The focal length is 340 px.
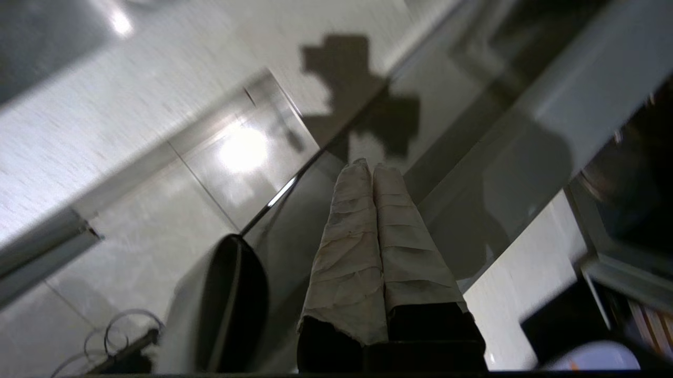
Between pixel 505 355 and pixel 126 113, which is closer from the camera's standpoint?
pixel 126 113

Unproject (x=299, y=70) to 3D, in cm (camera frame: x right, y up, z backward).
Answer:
(-4.2, 13.7, -38.1)

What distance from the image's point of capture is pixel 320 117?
39.4 cm

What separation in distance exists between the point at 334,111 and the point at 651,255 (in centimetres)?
39.2

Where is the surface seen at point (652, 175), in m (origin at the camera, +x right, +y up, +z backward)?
(0.366, 0.020, -0.399)

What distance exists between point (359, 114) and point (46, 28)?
0.32m

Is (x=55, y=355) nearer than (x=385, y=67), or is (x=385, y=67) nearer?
(x=385, y=67)

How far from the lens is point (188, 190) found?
1168 mm

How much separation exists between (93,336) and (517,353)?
4.489ft

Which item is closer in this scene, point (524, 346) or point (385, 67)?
point (385, 67)

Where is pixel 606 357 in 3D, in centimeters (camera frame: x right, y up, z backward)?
(41.1, -25.3, -52.4)

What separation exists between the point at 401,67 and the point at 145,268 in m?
1.17

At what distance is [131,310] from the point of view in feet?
4.00

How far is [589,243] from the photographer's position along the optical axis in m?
0.47

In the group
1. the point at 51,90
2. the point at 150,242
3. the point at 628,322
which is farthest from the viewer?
the point at 150,242

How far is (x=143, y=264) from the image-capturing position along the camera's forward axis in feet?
3.92

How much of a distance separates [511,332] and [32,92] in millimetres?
656

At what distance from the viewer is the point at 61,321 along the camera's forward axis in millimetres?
1191

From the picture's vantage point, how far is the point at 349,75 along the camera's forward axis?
39.0 centimetres

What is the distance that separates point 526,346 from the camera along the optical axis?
51.4 cm

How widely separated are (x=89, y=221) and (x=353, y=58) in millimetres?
1154

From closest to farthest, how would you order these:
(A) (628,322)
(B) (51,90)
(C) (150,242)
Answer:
(B) (51,90)
(A) (628,322)
(C) (150,242)

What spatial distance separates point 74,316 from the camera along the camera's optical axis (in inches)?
47.07
